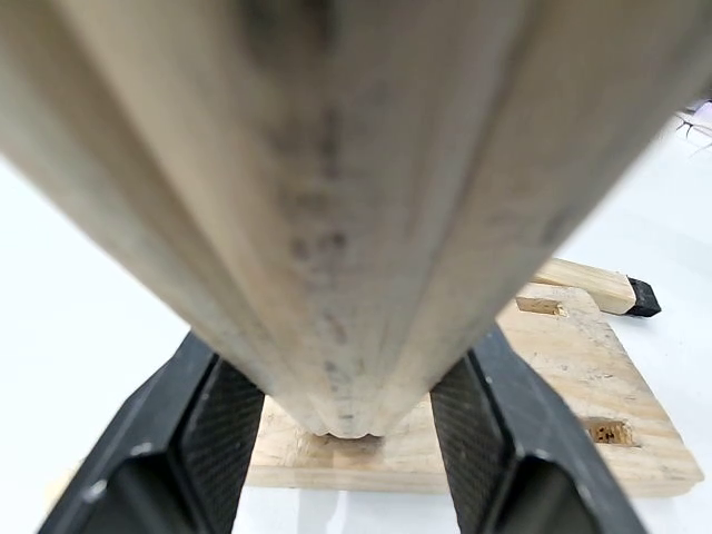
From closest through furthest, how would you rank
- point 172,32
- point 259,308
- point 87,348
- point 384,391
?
point 172,32, point 259,308, point 384,391, point 87,348

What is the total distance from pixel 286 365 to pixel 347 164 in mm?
43

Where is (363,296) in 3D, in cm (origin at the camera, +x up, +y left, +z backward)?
(-0.2, -0.1, -4.6)

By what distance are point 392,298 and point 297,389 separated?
3.7 centimetres

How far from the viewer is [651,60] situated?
26mm

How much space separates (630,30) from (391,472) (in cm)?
11.7

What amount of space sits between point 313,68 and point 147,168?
0.060ft

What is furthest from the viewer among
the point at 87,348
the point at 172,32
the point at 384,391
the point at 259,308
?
the point at 87,348

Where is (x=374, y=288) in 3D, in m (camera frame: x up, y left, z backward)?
(-0.001, -0.002, -0.044)

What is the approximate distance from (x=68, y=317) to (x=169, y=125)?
0.216 meters

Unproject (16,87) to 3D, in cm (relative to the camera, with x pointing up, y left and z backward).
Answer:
(1.6, 2.7, -2.6)

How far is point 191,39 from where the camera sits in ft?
0.078

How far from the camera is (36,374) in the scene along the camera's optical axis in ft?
0.535

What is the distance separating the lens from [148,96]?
0.088 ft

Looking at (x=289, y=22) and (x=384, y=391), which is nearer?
(x=289, y=22)

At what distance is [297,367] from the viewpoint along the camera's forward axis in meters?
0.063

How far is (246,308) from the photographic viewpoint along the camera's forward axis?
0.049 meters

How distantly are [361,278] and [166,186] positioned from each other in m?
0.023

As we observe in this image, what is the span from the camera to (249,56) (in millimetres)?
24

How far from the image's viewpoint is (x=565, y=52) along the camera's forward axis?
0.025 metres

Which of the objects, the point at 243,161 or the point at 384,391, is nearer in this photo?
the point at 243,161

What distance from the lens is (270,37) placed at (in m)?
0.024

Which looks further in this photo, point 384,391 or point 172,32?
point 384,391
